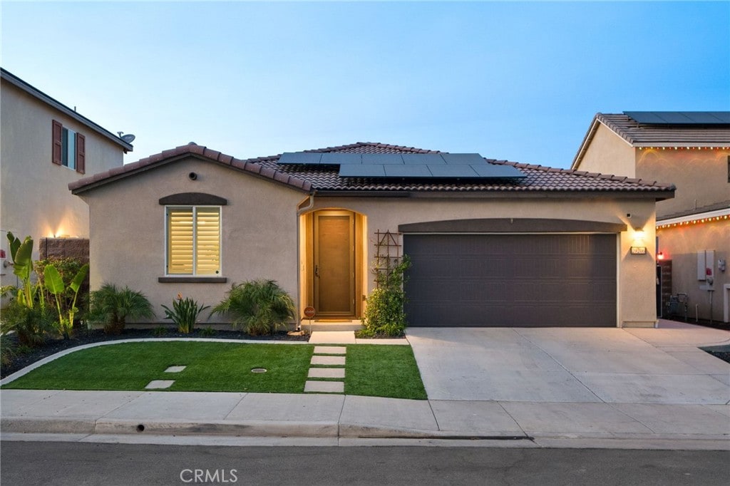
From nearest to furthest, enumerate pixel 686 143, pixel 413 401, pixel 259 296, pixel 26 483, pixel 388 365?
pixel 26 483 < pixel 413 401 < pixel 388 365 < pixel 259 296 < pixel 686 143

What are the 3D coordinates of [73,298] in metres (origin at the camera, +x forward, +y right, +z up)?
(11.45, -6.72, -1.29)

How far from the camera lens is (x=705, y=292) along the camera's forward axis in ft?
46.3

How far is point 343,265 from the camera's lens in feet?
42.7

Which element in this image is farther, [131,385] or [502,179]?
[502,179]

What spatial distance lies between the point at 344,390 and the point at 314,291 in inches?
223

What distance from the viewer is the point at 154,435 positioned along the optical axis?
5.86 meters

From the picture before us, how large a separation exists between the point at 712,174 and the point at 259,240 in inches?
645

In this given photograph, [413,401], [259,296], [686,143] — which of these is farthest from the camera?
[686,143]

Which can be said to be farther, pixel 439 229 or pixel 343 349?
pixel 439 229

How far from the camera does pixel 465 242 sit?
1219 cm

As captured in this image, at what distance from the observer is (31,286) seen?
10445 millimetres

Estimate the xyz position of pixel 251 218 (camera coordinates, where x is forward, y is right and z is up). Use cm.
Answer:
(1121, -257, 56)

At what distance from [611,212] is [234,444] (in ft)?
34.1

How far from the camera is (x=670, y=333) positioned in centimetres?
1166

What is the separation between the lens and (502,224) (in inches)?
475

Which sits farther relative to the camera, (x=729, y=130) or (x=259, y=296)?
(x=729, y=130)

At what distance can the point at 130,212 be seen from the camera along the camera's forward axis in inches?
441

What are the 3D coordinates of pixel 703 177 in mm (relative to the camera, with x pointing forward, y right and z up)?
(17703, 12073, 2354)

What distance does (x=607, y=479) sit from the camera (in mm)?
4777

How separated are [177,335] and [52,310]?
294 centimetres

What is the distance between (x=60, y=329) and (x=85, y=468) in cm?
635

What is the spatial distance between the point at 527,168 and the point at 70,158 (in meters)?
16.1
